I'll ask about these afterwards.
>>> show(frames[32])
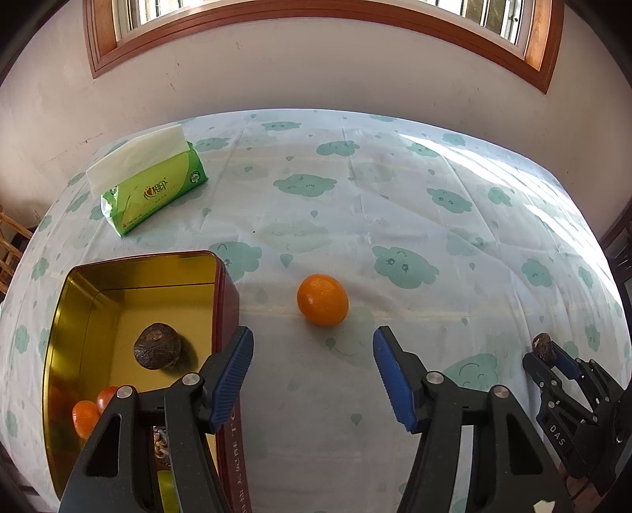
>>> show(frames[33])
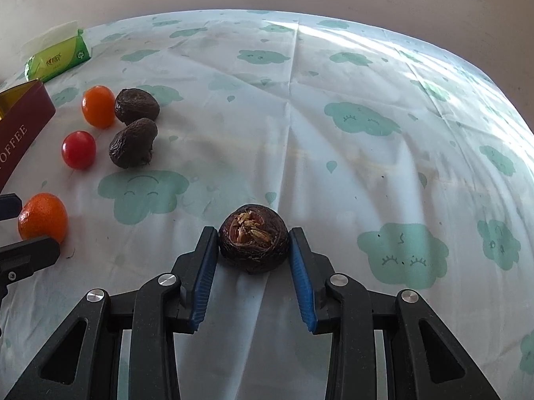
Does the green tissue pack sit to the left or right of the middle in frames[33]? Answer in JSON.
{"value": "left"}
